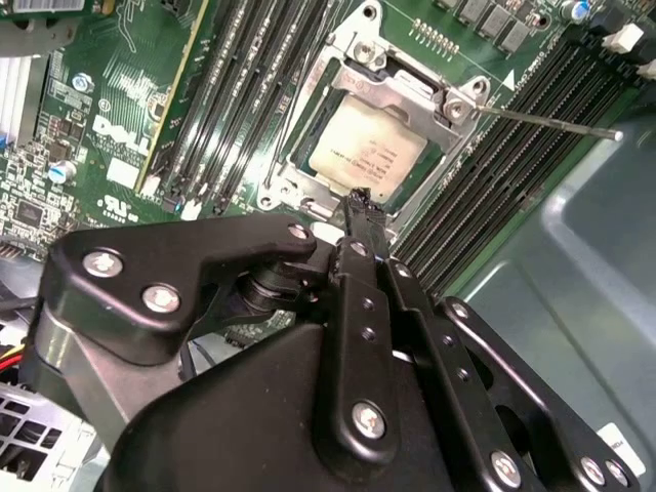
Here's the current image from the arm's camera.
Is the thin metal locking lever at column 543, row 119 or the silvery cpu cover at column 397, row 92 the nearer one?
the thin metal locking lever

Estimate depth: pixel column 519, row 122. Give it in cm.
about 18 cm

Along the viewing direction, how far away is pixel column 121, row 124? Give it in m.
about 0.18 m

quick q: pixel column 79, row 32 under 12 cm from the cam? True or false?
false

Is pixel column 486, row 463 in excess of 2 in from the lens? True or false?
true

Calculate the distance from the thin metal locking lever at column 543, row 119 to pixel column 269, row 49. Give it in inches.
about 4 in

